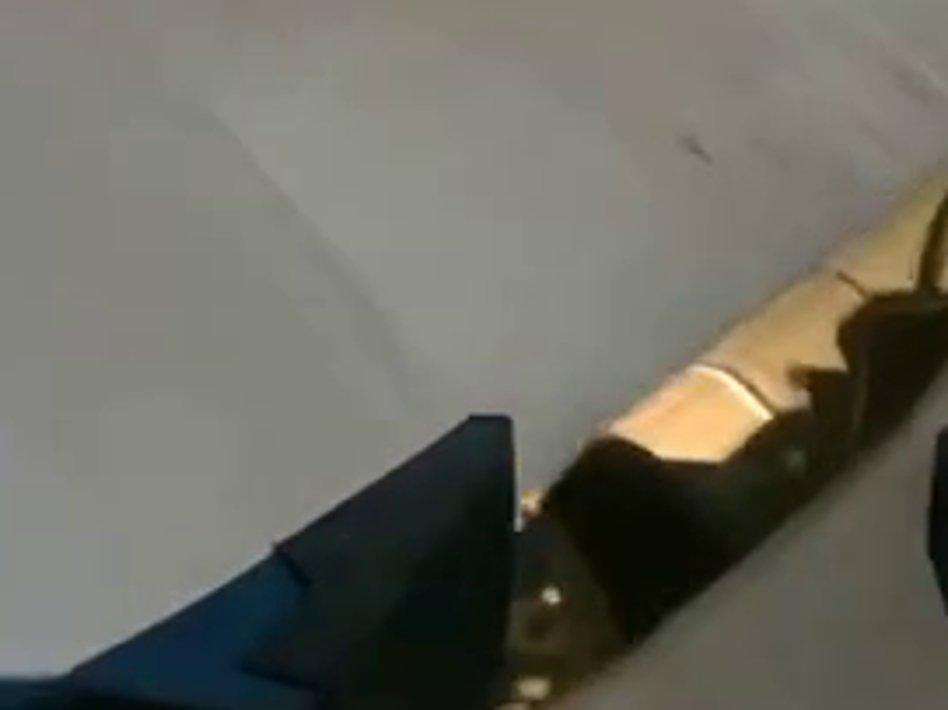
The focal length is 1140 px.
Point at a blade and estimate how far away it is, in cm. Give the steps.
Location: (753, 428)
Opposite edges: (719, 342), (833, 483)
Apparent span = √((833 - 719)² + (483 - 342)²) = 181 px
Actual span ≈ 1.8 cm
Distance from the camera = focal length × actual span / apparent span = 1140 × 1.8 / 181 = 11.3 cm
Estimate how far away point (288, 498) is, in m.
0.13
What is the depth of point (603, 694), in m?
0.12
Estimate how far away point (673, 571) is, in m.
0.11
